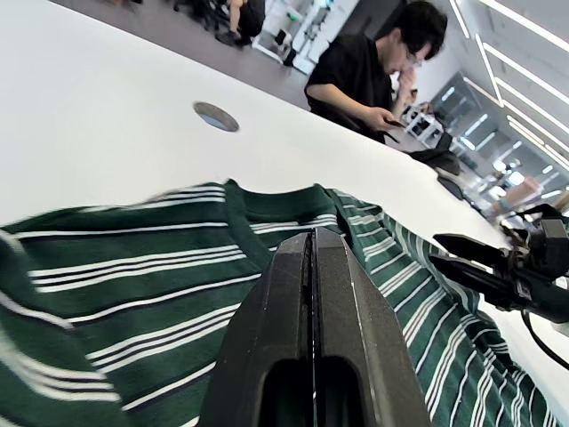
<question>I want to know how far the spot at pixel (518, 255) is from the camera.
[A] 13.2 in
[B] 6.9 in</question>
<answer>A</answer>
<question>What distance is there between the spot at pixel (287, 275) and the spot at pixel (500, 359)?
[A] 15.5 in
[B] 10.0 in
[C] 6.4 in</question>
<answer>A</answer>
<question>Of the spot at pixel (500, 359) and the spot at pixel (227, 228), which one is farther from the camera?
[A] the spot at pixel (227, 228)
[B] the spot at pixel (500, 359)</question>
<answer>B</answer>
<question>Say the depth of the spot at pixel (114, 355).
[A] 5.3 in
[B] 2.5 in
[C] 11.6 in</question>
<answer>A</answer>
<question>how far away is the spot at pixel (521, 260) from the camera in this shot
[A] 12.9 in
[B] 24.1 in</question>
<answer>A</answer>
